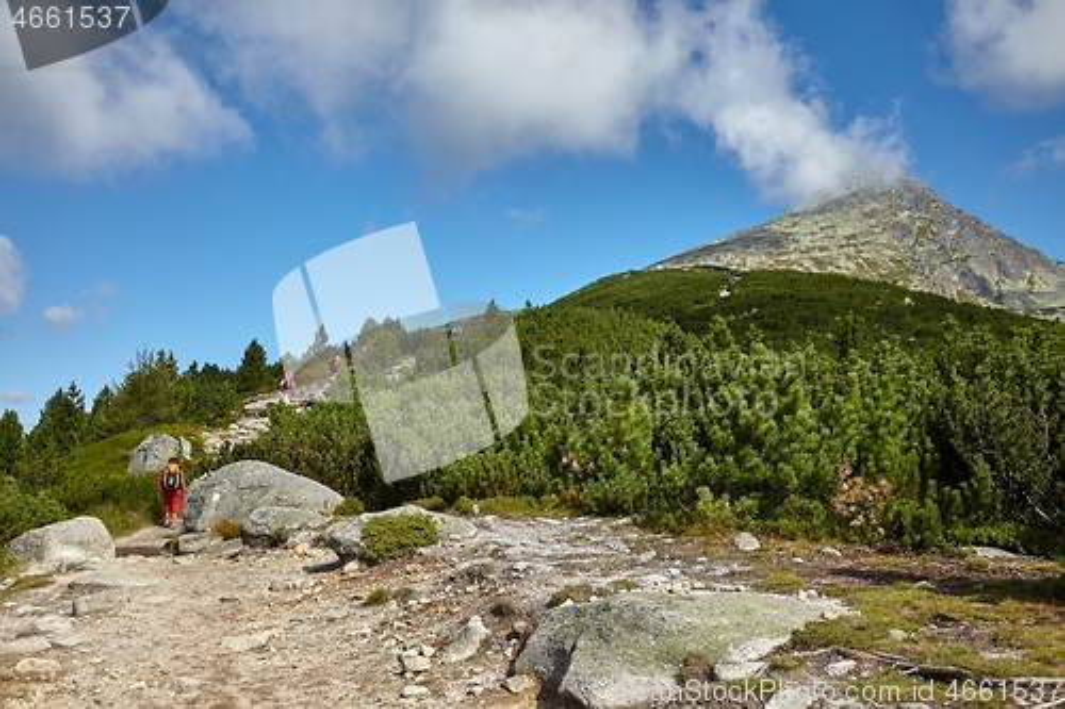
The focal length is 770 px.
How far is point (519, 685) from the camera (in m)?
5.660
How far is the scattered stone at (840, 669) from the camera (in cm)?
469.5
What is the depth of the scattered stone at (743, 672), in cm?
486.7
